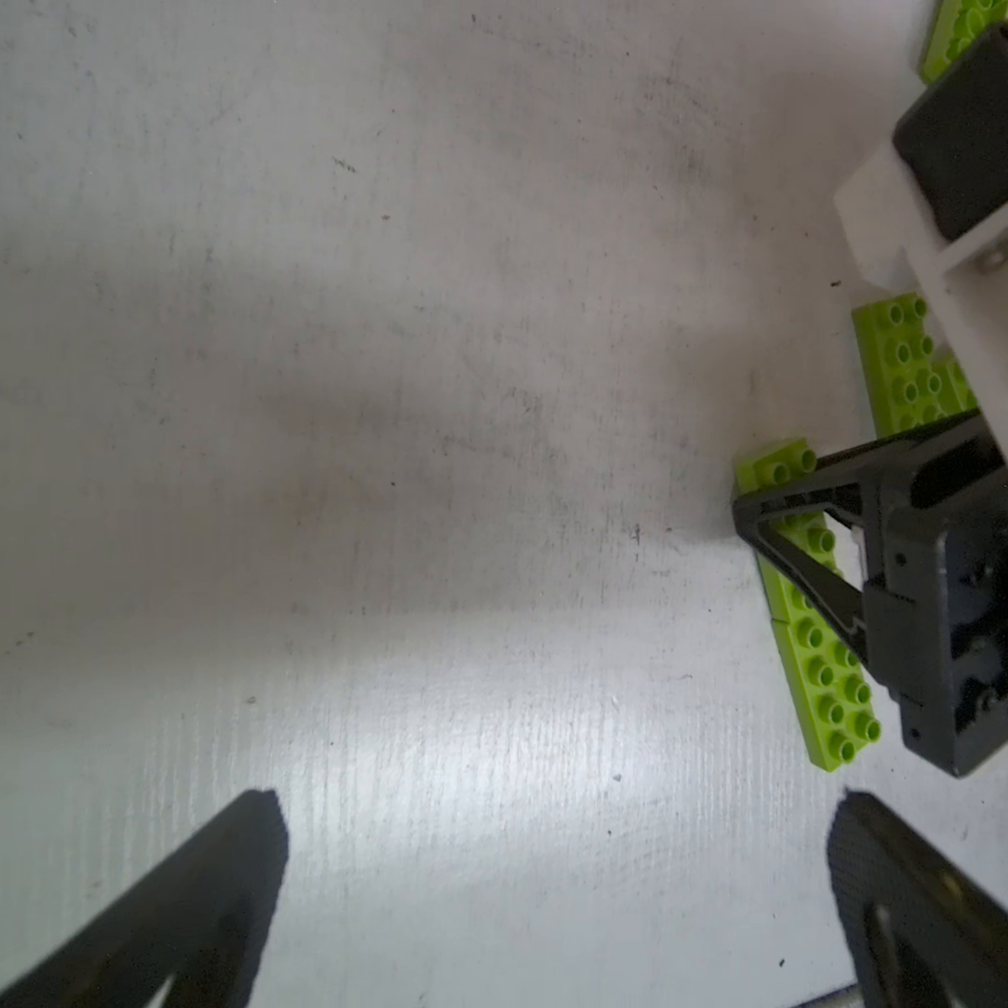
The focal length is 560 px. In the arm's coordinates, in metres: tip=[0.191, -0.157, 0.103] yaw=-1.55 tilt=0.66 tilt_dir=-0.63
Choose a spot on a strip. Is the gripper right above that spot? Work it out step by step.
Strip: pixel (816, 647)
Going straight down, the gripper lands at: (433, 684)
Gap right in the picture ≈ 0.149 m
Gap up in the picture ≈ 0.001 m
Picture right, in the arm's axes = (cos(yaw), sin(yaw)) = (cos(-1.55), sin(-1.55)) = (0.021, -1.000)
Picture up, in the arm's axes = (-sin(yaw), cos(yaw)) = (1.000, 0.021)
Move = gap right × picture right + gap up × picture up = 0.149 × (0.021, -1.000) + 0.001 × (1.000, 0.021) = (0.004, -0.149) m
Target = tip + move = (0.191, -0.157) + (0.004, -0.149) = (0.195, -0.306) m
Distance to move = √(0.004² + (-0.149)²) = 0.149 m
Lined up (within 0.02 m)? 0.149 ≥ 0.02, so no
